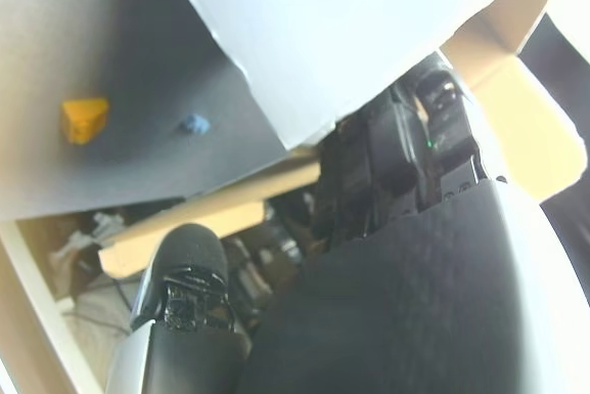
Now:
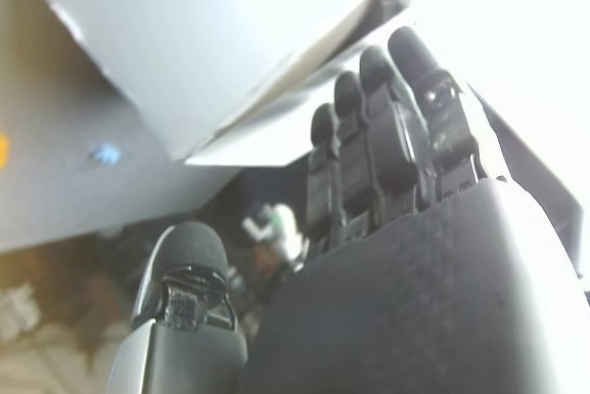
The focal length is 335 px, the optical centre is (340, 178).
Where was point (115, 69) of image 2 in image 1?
[224, 32]
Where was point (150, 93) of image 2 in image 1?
[263, 64]
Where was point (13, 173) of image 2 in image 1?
[112, 136]
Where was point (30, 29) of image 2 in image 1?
out of view
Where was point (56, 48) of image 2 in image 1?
[159, 10]
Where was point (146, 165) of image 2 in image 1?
[232, 137]
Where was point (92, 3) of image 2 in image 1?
out of view
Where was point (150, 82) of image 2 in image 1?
[264, 50]
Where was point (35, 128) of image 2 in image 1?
[134, 93]
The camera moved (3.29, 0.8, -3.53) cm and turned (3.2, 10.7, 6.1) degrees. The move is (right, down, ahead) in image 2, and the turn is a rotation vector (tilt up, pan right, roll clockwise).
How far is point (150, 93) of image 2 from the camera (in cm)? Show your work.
Match in image 1: (263, 64)
Lens distortion: small
Without the rotation = (263, 64) rotated by (-3.2, -10.7, -6.1) degrees = (184, 90)
Shift in x = 184 - 150 = 34 px
Pixels from centre = 184 - 340 = -156 px
Depth = (focal length · move right - pixels from centre · move ahead) / shift = (335 · 3.29 - (-156) · (-3.53)) / 34 = (1102.15 - 550.68) / 34 = 551.47 / 34 = 16.2 cm
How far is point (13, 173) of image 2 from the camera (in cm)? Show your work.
Match in image 1: (112, 136)
Lens distortion: too large to triangulate
Depth ≈ 32.2 cm
